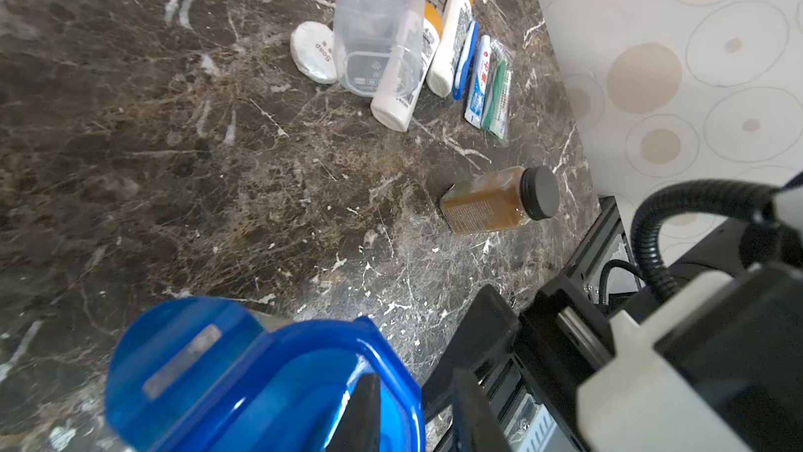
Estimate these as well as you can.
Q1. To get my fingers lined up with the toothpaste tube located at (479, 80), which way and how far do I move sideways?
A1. right: 0.076 m

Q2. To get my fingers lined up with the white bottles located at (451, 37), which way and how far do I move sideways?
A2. right: 0.038 m

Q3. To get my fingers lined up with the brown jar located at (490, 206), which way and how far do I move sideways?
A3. right: 0.068 m

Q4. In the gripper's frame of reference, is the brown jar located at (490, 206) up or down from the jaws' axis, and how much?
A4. down: 0.049 m

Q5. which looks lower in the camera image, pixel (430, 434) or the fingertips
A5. pixel (430, 434)

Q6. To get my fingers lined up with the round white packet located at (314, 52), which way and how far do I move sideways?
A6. left: 0.079 m

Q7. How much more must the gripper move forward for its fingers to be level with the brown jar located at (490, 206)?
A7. about 0.203 m

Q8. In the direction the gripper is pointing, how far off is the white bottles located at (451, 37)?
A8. about 0.316 m

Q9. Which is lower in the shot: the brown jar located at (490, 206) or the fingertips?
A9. the fingertips

